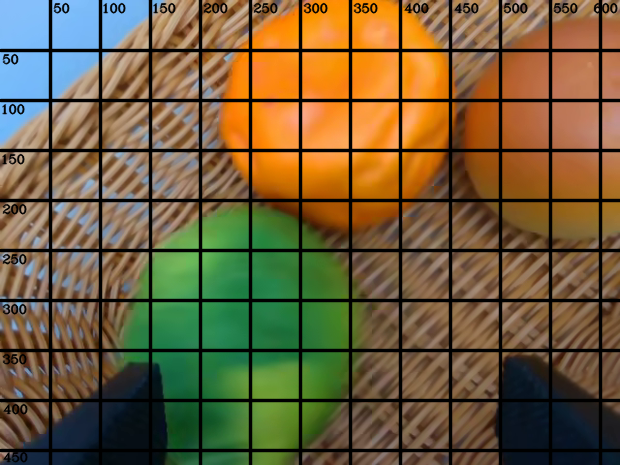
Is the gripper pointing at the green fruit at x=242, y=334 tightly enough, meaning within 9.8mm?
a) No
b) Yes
a
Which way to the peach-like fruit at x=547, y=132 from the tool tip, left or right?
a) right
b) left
a
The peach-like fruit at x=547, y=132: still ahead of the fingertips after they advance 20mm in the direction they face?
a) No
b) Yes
b
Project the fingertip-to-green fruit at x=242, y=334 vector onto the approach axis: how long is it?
13mm
